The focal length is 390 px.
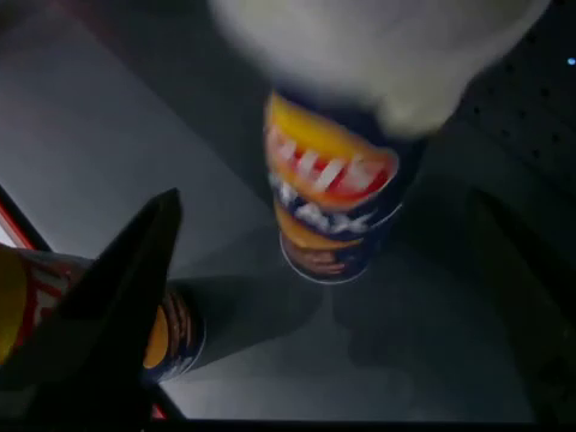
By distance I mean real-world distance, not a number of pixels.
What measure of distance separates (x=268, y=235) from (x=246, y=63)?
0.485 feet

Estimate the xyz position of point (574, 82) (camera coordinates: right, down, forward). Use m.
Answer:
(0.152, -0.071, 0.205)

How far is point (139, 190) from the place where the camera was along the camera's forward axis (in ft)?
0.971

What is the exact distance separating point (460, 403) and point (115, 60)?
36.6 cm

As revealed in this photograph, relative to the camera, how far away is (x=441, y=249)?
263 mm

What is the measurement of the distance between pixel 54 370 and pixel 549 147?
0.282 meters

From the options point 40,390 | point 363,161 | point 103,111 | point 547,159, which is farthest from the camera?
point 103,111

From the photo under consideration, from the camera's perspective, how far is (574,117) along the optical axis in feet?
0.717

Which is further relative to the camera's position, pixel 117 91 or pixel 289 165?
pixel 117 91

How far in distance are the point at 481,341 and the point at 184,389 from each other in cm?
19.3

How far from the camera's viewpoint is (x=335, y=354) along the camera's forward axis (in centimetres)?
24.8

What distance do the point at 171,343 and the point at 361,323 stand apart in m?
0.120

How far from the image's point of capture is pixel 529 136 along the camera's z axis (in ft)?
0.822

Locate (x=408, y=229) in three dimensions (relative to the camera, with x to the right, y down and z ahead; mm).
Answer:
(83, 10, 268)

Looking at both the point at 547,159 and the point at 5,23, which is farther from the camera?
the point at 5,23

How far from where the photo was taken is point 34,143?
31.5 centimetres

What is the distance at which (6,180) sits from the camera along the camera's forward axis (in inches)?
12.09

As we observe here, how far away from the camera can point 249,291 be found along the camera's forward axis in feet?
0.864

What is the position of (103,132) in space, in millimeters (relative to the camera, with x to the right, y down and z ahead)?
(-147, -67, 313)

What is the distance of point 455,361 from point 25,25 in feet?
1.459

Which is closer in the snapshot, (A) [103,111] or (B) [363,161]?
(B) [363,161]

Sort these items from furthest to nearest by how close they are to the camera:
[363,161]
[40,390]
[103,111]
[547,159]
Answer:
[103,111] → [547,159] → [363,161] → [40,390]

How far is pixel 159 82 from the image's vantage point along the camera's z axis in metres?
0.323
